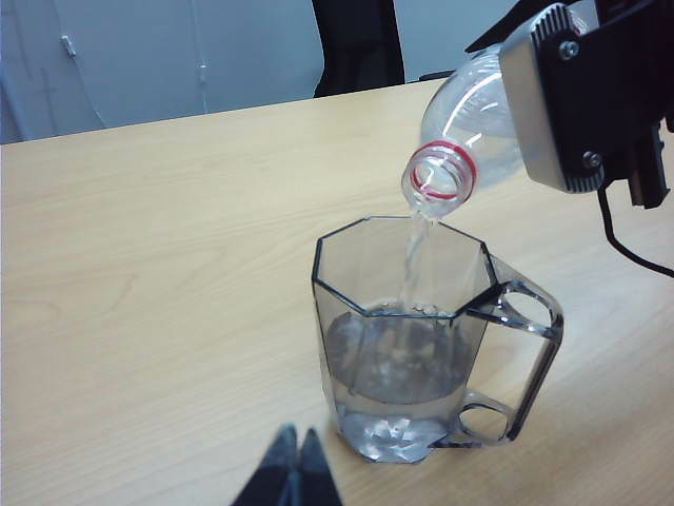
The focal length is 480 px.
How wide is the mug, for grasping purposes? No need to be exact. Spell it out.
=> Ten centimetres
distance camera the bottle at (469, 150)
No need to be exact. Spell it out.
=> Twenty-two centimetres
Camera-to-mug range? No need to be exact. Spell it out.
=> Nineteen centimetres
